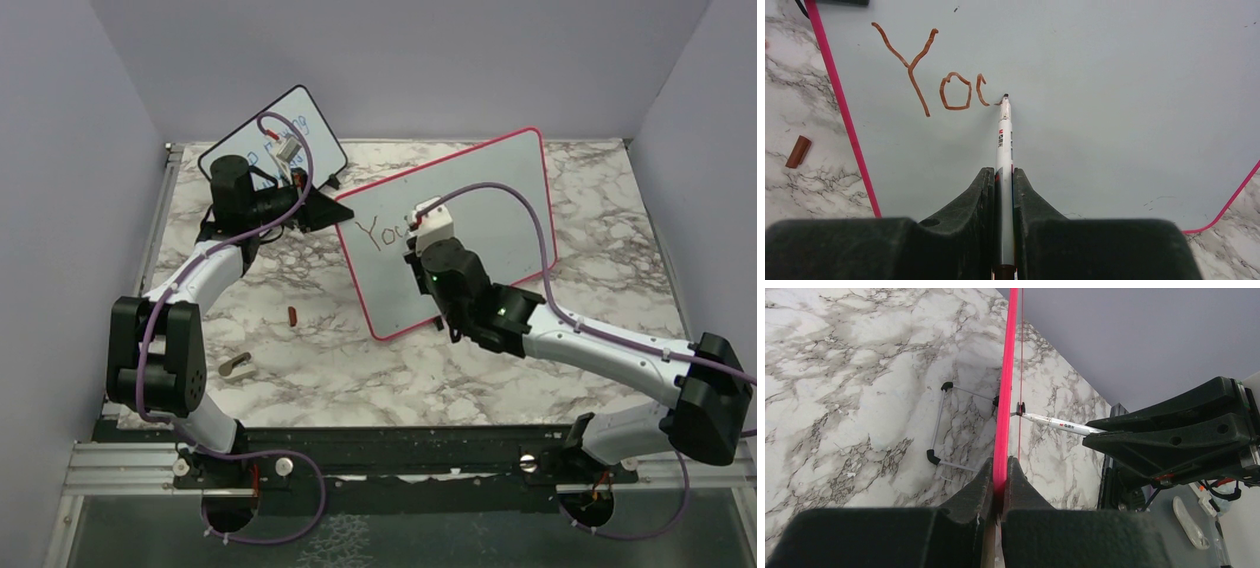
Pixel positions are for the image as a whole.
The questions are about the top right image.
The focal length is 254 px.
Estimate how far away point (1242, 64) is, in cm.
21.0
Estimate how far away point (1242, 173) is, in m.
0.29
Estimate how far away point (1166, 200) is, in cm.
29.8
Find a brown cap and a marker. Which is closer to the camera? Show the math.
Brown cap: pixel (798, 151), depth ≈ 31.6 cm
Marker: pixel (1005, 140), depth ≈ 16.0 cm
Depths: 16.0 < 31.6
Answer: marker
